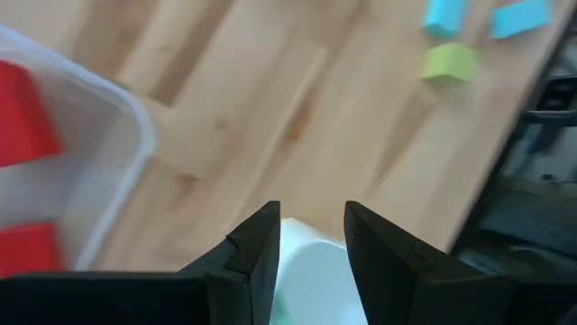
Suppose the red block @ x=29, y=139 and the teal block @ x=527, y=14 were aligned directly in front of the lens, one behind the other. Which would hide the other, the teal block @ x=527, y=14 or the red block @ x=29, y=139? Answer in JSON. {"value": "the red block"}
To start with the rightmost of the two items in the image, which should the arm pick up, the teal block @ x=527, y=14 or the red block @ x=29, y=139? Answer in JSON. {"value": "the teal block"}
A laser rangefinder at the camera fires one pulse that strikes both the red block @ x=29, y=139 and the teal block @ x=527, y=14. Does the reflection off the red block @ x=29, y=139 come back later? Answer in JSON. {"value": "no"}
Suppose the red block @ x=29, y=139 gets towed away from the teal block @ x=527, y=14. Which side of the red block @ x=29, y=139 is at the back, right or left? Answer in JSON. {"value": "right"}
